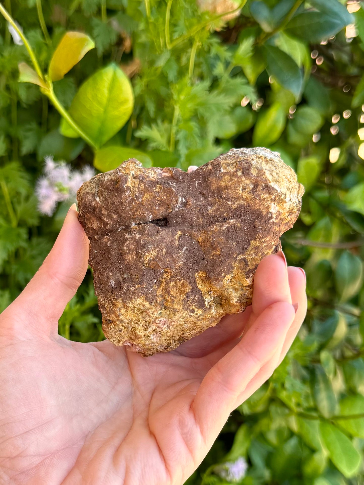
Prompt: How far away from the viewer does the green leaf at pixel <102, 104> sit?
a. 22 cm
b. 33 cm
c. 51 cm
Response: b.

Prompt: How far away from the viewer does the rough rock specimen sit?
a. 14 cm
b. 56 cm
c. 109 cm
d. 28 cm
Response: d.

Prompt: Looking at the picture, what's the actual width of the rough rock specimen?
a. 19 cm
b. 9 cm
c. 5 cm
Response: b.

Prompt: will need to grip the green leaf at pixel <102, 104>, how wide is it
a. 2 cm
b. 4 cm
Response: b.

